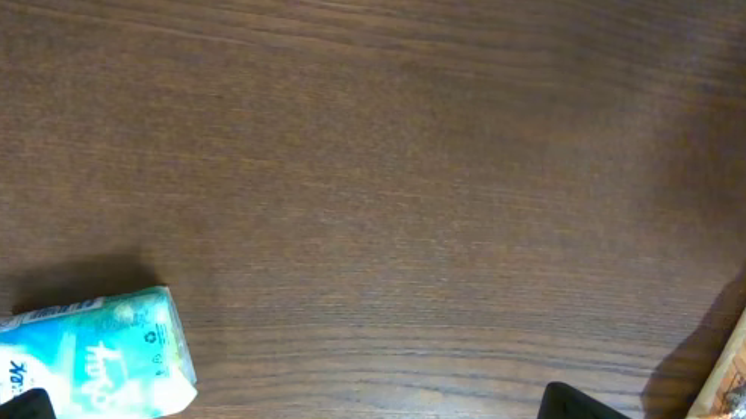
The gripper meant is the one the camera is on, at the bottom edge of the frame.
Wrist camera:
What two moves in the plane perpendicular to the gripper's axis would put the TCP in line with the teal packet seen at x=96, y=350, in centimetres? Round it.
Go 8 cm to the left and 5 cm down.
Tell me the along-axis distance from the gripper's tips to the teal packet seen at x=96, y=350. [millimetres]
86 mm more.
